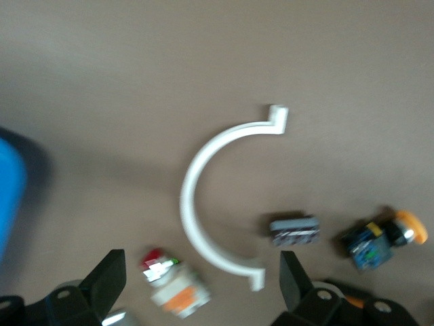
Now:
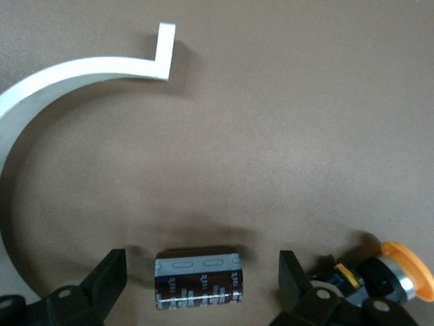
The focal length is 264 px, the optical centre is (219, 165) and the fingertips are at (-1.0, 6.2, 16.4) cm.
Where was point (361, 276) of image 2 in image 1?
[383, 228]
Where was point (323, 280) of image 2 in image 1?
[359, 233]
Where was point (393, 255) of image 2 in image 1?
[402, 219]
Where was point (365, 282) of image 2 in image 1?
[385, 230]
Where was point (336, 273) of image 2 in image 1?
[367, 229]
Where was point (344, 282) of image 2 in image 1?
[371, 234]
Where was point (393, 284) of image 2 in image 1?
[400, 234]
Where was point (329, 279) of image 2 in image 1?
[362, 232]
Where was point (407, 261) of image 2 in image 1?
[410, 222]
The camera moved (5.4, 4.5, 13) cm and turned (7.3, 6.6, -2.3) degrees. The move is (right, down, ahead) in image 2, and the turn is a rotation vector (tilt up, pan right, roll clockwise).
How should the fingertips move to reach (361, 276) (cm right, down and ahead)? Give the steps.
Match in image 1: (383, 228)
Lens distortion: small, but there's too little parallax to triangulate reliably
Estimated depth ≈ 15.8 cm
Right of the camera = (x − centre x) × depth ÷ focal length = (361 − 219) × 15.8 ÷ 264 = 8.5 cm
Down from the camera = (y − centre y) × depth ÷ focal length = (276 − 165) × 15.8 ÷ 264 = 6.6 cm
From the fingertips = (right, down, depth) − fingertips = (8.5, 6.6, 15.8) − (-1.0, 6.2, 16.4) = (9.5, 0.4, -0.6) cm
Is that point where the fingertips would close? no
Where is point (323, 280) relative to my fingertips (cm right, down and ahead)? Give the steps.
Match in image 1: (359, 233)
Lens distortion: small
With the camera's turn undone = (359, 233) rotated by (-7.3, -6.6, 2.3) degrees = (324, 271)
Shift in y = 271 − 280 = -9 px, too small to triangulate
Estimated depth ≈ 16.1 cm
Right of the camera ≈ 6.5 cm
Down from the camera ≈ 7.0 cm
From the fingertips = (right, down, depth) − fingertips = (6.5, 7.0, 16.1) − (-1.0, 6.2, 16.4) = (7.5, 0.8, -0.3) cm
Is that point where the fingertips would close? no
